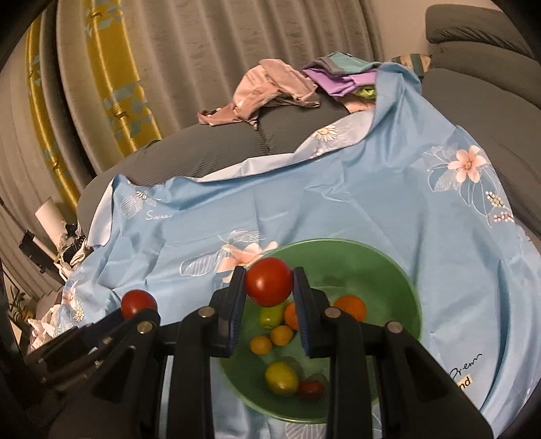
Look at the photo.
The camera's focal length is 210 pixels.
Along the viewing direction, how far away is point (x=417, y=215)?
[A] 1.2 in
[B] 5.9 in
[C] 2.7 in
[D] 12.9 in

[D]

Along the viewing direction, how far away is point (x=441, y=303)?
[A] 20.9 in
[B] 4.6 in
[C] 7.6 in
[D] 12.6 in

[C]

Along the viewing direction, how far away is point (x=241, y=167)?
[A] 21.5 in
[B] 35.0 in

[A]

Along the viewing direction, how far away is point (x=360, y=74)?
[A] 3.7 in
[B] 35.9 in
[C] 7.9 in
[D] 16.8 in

[D]

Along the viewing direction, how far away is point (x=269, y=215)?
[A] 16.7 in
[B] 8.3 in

[A]

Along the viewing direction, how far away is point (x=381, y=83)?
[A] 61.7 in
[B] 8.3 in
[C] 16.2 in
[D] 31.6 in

[C]

